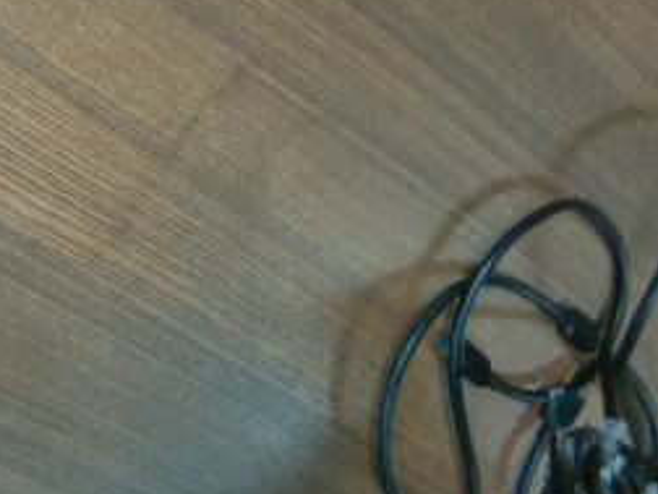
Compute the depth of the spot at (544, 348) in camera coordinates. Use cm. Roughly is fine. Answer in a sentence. The distance between the lens and the spot at (544, 348) is 45 cm.
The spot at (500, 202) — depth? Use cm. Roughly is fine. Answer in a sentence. The distance from the camera to the spot at (500, 202) is 41 cm.
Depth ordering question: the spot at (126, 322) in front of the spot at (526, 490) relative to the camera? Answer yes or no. Yes
